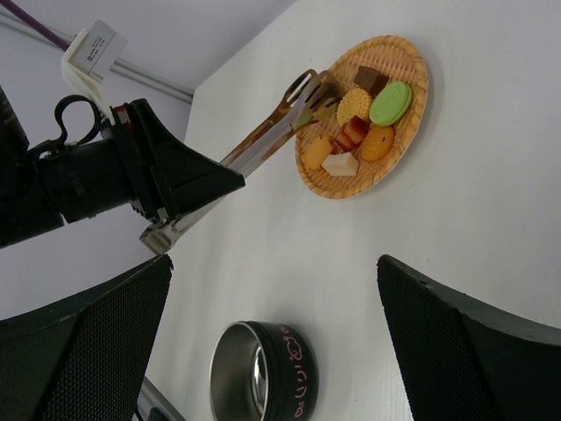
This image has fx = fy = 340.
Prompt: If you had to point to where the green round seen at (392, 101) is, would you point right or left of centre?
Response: Right.

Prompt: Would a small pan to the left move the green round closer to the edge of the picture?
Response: Yes.

